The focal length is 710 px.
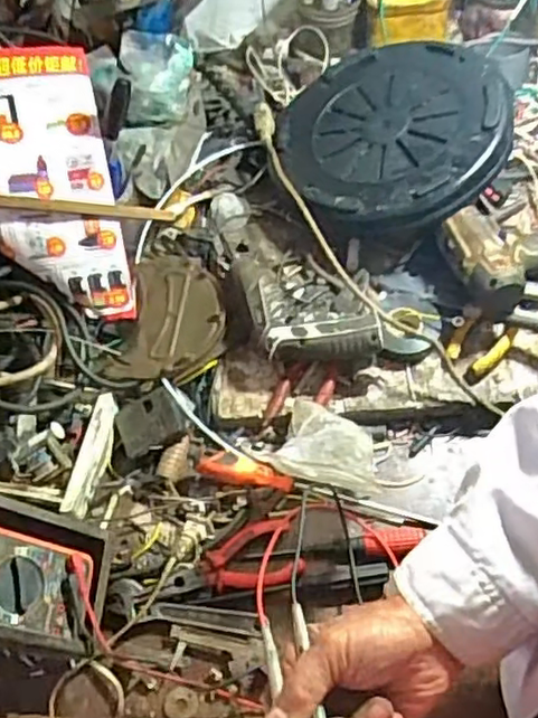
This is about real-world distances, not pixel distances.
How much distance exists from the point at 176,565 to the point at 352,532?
159 millimetres

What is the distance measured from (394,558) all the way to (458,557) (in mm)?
188

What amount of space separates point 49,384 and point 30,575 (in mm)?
189

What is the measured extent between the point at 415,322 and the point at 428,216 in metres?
0.103

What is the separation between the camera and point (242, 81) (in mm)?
916

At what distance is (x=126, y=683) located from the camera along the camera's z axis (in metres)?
0.570

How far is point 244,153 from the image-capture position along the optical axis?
0.813 meters

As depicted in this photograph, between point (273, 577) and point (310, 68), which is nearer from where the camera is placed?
point (273, 577)

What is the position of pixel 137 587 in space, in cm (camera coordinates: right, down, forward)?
(-11.3, 19.8, 60.2)

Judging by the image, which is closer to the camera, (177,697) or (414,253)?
(177,697)

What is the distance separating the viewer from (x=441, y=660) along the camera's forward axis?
41.9 cm

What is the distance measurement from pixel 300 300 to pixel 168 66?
27.8 cm

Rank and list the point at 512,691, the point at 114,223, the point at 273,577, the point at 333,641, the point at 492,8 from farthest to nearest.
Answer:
1. the point at 492,8
2. the point at 114,223
3. the point at 273,577
4. the point at 512,691
5. the point at 333,641

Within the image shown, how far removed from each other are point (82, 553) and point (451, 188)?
1.552 ft

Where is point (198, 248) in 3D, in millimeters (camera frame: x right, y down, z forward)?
(-74, -114, 766)

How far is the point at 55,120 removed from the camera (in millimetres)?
688

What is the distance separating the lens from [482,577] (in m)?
0.421

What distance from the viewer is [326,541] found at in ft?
2.064

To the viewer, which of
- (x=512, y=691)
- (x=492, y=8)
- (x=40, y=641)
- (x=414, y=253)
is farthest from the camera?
(x=492, y=8)

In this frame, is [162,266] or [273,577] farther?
[162,266]

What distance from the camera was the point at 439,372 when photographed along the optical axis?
694 millimetres

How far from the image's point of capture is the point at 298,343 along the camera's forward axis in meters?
0.659

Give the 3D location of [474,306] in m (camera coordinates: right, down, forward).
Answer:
(0.198, -0.048, 0.688)
